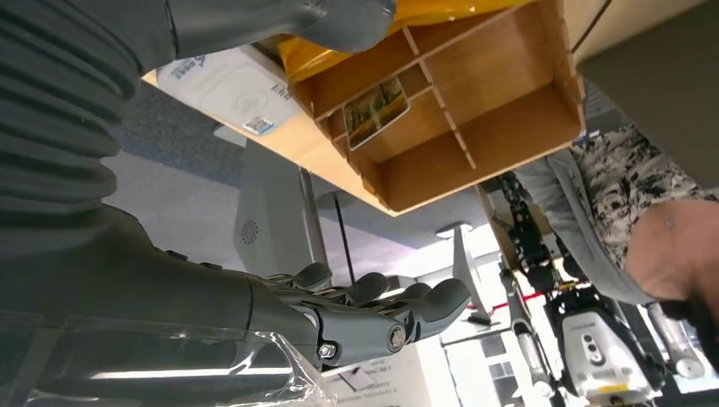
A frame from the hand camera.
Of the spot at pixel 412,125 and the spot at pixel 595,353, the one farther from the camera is the spot at pixel 595,353.
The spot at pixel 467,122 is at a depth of 37 centimeters.
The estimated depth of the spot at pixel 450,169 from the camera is 37 centimeters.
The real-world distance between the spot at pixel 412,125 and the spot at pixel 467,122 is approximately 6 centimeters.
